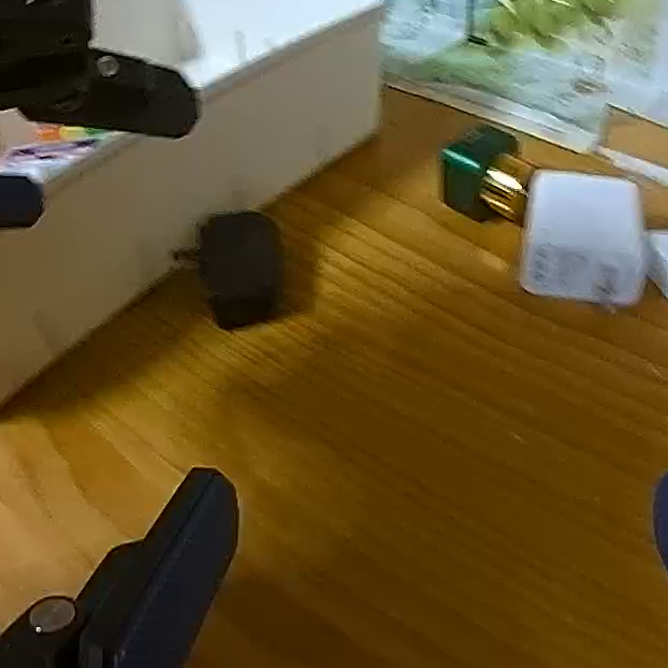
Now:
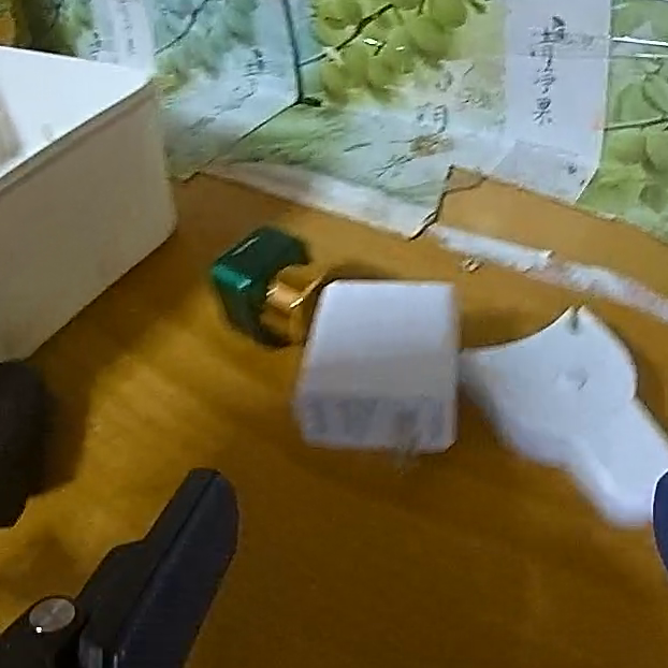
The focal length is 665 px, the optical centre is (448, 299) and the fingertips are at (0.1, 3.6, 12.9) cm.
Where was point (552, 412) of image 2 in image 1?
out of view
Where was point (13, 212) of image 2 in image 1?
[259, 92]
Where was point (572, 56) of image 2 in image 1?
out of view
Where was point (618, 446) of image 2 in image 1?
out of view
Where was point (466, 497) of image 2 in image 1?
[646, 339]
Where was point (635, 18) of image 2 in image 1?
out of view
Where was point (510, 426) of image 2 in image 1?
out of view
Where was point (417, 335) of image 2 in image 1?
[613, 215]
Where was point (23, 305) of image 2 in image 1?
[254, 171]
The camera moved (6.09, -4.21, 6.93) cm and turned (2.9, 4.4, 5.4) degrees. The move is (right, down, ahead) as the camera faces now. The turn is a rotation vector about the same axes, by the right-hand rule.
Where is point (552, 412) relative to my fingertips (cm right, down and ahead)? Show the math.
Match in image 1: out of view, so can't triangulate
Depth by eye ≈ 22.0 cm
Right of the camera = (x - centre x) · depth / focal length = (552 - 448) · 22.0 / 665 = 3.4 cm
Down from the camera = (y - centre y) · depth / focal length = (412 - 299) · 22.0 / 665 = 3.7 cm
From the fingertips = (right, down, depth) - fingertips = (3.4, 3.7, 22.0) - (0.1, 3.6, 12.9) = (3.3, 0.1, 9.1) cm
Is that point where the fingertips would close? no
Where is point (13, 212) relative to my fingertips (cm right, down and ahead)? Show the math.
Match in image 1: (259, 92)
Lens distortion: too large to triangulate
Depth by eye ≈ 22.9 cm
Right of the camera ≈ -17.9 cm
Down from the camera ≈ -3.6 cm
From the fingertips = (right, down, depth) - fingertips = (-17.9, -3.6, 22.9) - (0.1, 3.6, 12.9) = (-18.0, -7.2, 10.0) cm
Is that point where the fingertips would close? no
